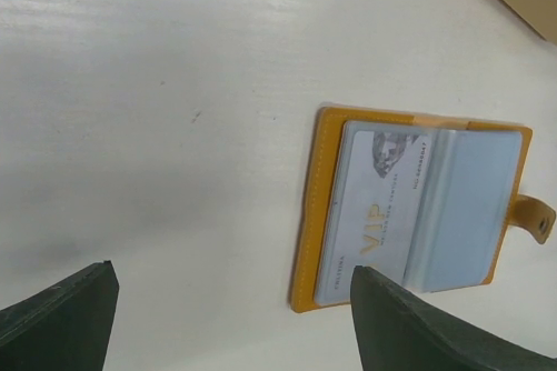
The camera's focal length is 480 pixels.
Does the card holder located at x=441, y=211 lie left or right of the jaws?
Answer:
right
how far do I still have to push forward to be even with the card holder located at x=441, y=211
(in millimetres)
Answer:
93 millimetres
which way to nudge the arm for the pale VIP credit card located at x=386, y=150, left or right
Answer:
right
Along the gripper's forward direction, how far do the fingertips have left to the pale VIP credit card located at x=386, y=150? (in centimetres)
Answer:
9.5 centimetres
